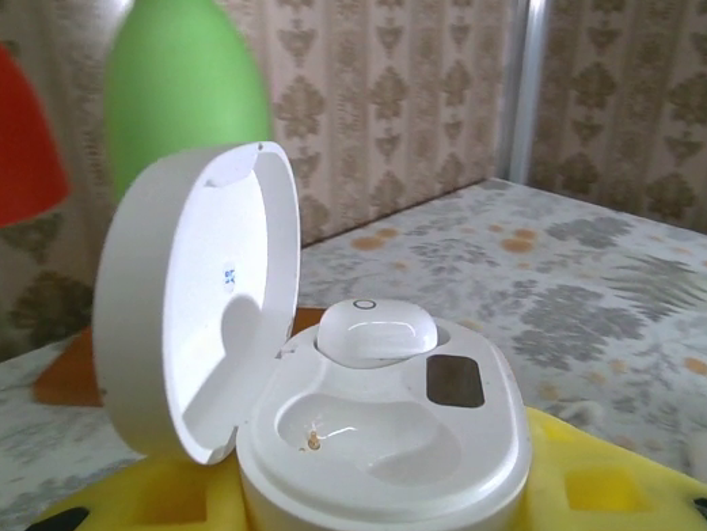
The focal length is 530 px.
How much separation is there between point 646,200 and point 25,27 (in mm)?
777

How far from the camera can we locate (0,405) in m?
0.400

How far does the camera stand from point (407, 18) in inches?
25.65

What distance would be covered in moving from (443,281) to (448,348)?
47.5 centimetres

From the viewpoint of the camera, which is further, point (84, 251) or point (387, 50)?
point (387, 50)

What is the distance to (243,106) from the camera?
247mm

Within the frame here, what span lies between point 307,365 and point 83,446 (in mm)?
343

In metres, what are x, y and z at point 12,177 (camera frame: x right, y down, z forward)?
(-0.172, -0.045, 0.272)

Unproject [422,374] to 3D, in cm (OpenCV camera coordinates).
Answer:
(1.1, 1.7, 8.3)

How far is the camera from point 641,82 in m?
0.715

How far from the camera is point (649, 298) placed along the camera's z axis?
523 millimetres

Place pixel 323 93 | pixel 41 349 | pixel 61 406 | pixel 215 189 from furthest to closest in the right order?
pixel 323 93 → pixel 41 349 → pixel 61 406 → pixel 215 189

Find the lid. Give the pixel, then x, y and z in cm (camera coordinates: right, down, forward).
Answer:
[192, 311], at (-2.4, 0.7, 8.1)

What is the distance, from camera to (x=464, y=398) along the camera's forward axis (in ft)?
0.248

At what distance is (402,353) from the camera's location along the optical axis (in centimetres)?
8.9

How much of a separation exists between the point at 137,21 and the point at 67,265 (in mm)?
310

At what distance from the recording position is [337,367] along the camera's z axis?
8.5cm

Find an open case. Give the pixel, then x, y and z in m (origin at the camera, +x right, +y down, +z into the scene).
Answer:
(388, 461), at (0.004, 0.024, 0.067)

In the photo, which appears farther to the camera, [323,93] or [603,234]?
[603,234]
